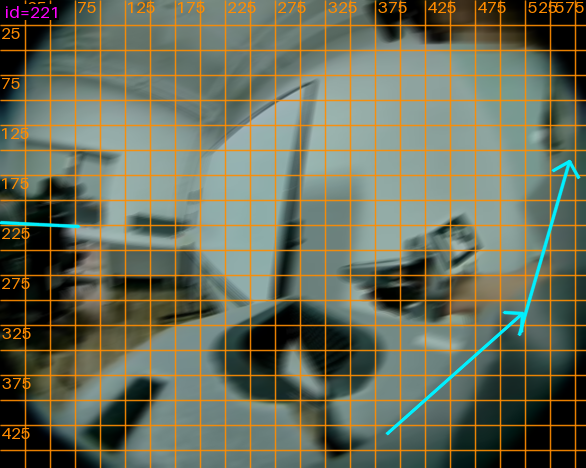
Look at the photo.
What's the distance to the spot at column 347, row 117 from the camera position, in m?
0.681 metres
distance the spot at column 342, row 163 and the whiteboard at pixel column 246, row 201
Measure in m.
0.544 metres
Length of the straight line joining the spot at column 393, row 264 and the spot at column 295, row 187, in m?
0.303 metres
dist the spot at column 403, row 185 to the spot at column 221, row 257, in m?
0.886 metres
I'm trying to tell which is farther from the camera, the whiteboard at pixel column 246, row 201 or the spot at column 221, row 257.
the spot at column 221, row 257
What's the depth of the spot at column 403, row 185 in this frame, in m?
0.491 metres
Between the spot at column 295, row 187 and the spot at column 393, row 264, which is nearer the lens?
the spot at column 393, row 264
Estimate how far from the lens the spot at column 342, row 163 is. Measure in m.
0.682 metres
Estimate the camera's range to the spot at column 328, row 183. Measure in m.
0.726 metres
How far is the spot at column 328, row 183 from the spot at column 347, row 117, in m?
0.470 metres
